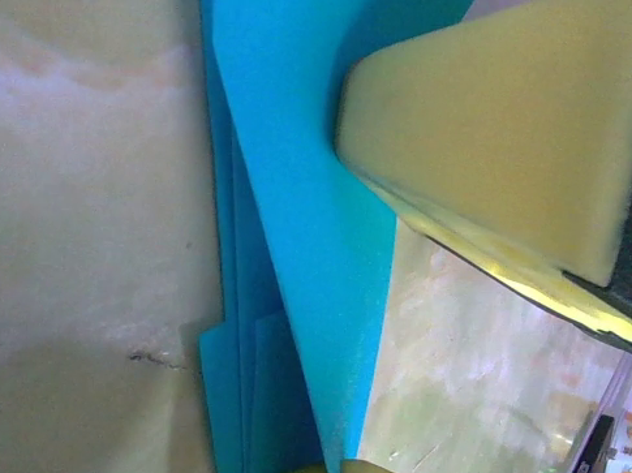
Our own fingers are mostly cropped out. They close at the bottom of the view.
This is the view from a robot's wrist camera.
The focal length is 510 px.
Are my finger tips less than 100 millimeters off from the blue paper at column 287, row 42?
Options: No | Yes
Yes
